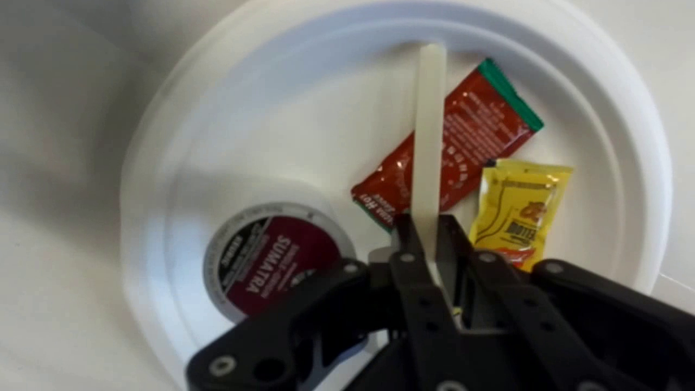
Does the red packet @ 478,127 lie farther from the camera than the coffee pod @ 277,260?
yes
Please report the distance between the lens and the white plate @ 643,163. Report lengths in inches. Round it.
roughly 6 in
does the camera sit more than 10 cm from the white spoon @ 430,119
yes
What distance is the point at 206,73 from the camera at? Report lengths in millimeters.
roughly 142 mm
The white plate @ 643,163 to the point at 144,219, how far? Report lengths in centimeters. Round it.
roughly 20 cm
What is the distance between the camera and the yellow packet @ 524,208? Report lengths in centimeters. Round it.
roughly 16 cm
